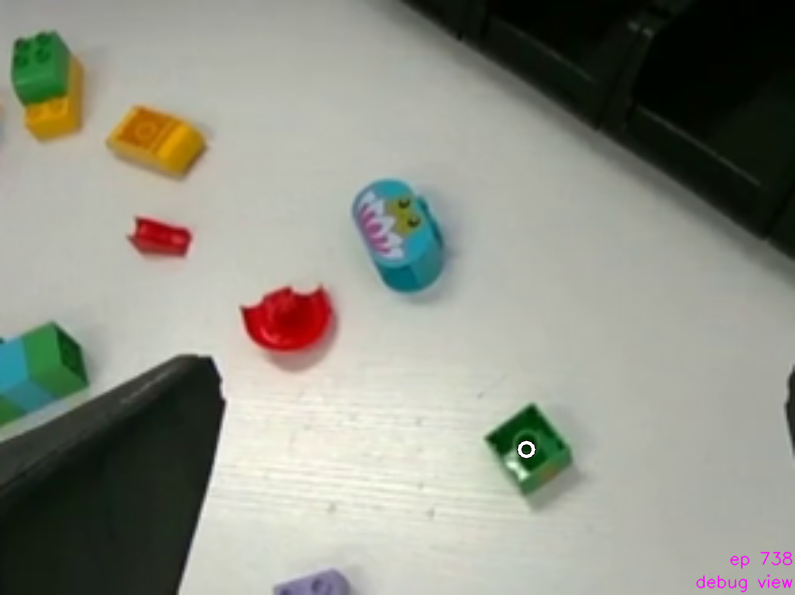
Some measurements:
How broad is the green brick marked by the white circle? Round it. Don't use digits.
three centimetres

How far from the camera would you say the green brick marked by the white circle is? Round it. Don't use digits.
forty-eight centimetres

